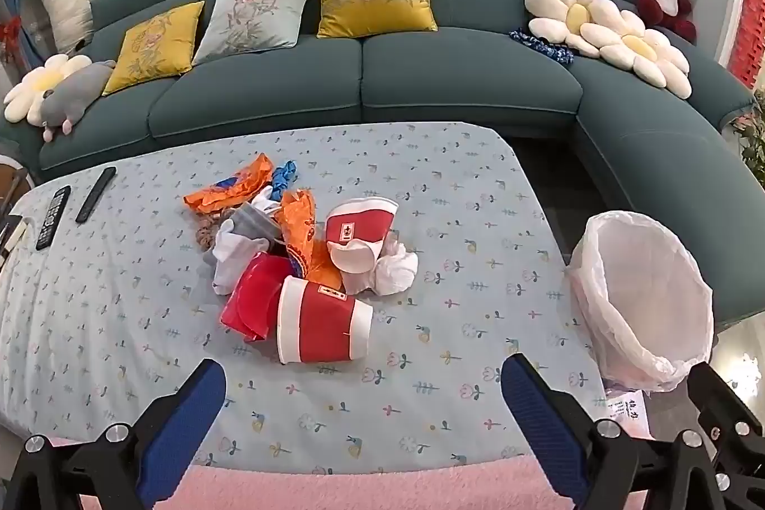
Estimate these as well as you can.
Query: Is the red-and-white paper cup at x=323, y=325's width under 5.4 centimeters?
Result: No.
